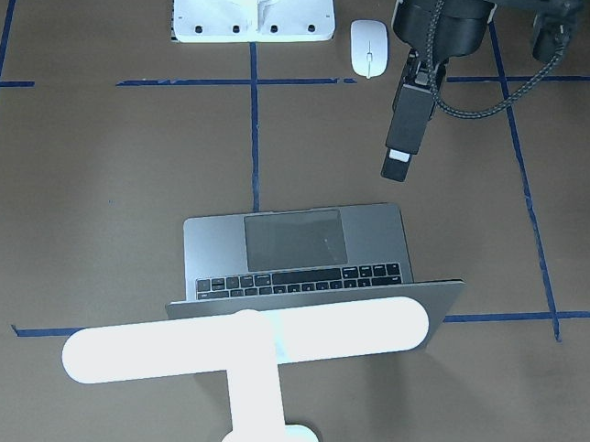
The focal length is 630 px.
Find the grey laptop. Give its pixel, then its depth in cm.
(239, 263), 86.0 cm
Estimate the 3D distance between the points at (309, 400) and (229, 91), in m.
0.494
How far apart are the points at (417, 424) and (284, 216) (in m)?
0.332
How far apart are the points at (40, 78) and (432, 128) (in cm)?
61.1
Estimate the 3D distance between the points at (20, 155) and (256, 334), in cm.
62.5
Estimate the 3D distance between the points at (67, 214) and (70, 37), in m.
0.325
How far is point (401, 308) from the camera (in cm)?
48.5
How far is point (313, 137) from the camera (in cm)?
96.2
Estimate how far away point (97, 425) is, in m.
0.776
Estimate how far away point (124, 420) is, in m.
0.778
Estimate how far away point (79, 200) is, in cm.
89.5
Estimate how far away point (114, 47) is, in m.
1.014
